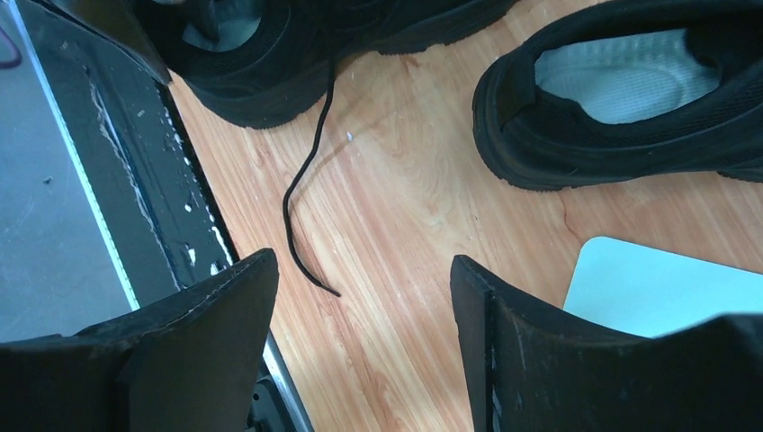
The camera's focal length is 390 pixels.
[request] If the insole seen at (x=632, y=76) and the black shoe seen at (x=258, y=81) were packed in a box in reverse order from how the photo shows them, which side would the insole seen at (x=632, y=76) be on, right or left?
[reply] Left
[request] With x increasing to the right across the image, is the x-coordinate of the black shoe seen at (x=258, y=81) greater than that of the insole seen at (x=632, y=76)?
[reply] No
